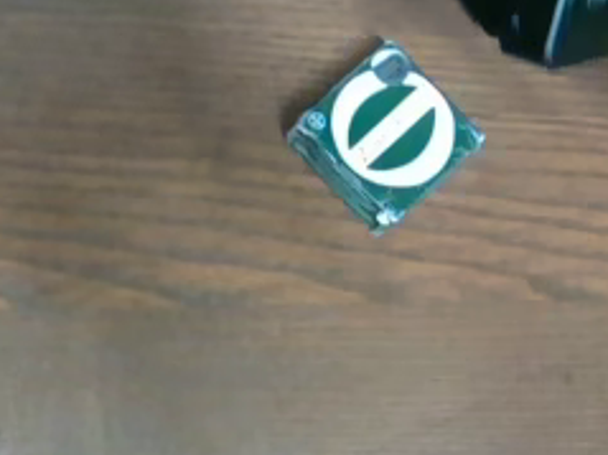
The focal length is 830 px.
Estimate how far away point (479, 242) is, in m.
0.393
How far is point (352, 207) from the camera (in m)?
0.383
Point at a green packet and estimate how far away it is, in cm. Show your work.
Position in the image: (387, 138)
Endpoints: (331, 188), (437, 89)
Size in pixels = √((437 − 331)² + (188 − 89)²) = 145 px
Real size ≈ 6.4 cm
Depth = focal length × real size ÷ size in pixels = 830 × 6.4 ÷ 145 = 36.6 cm
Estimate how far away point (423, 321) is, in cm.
38.5
